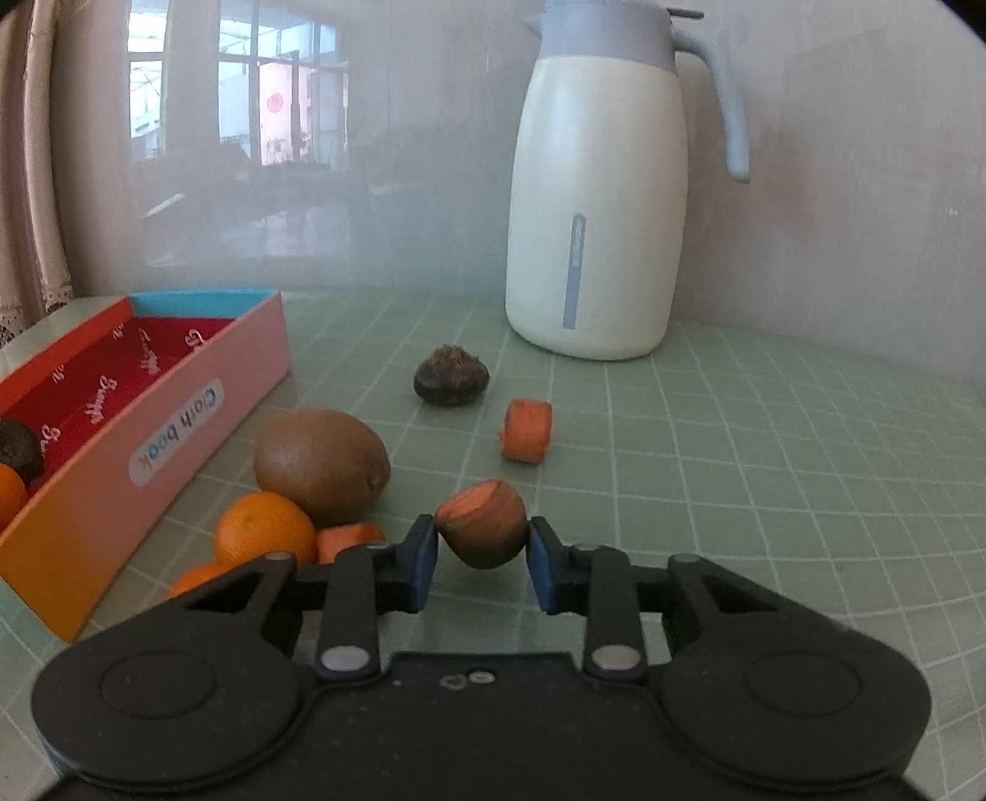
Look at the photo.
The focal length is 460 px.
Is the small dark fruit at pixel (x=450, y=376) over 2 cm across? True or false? true
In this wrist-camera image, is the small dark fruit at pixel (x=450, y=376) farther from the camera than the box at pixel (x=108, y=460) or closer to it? farther
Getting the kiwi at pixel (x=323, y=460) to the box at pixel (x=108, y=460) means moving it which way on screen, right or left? left
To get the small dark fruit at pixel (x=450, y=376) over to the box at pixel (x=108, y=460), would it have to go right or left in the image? left
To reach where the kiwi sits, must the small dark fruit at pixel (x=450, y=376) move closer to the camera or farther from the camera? closer
